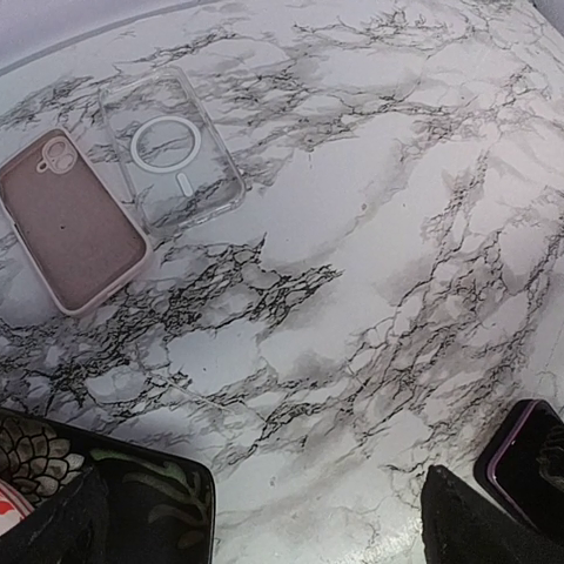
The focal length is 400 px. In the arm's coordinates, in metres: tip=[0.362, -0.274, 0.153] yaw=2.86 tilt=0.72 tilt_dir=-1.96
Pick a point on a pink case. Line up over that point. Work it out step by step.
Pink case: pixel (71, 221)
Going straight down, the gripper lands at: (243, 444)
Gap right in the image: about -0.124 m
Gap up in the image: about 0.148 m
Image right, in the arm's axes = (cos(yaw), sin(yaw)) = (cos(2.86), sin(2.86)) = (-0.961, 0.278)
Image up, in the arm's axes = (-sin(yaw), cos(yaw)) = (-0.278, -0.961)
Move = gap right * image right + gap up * image up = -0.124 * (-0.961, 0.278) + 0.148 * (-0.278, -0.961) = (0.078, -0.177) m
New position = tip + move = (0.362, -0.274) + (0.078, -0.177) = (0.440, -0.451) m
Length of the move = sqrt(0.078^2 + (-0.177)^2) = 0.193 m
Already lined up (within 0.02 m)? 0.193 >= 0.02, so no
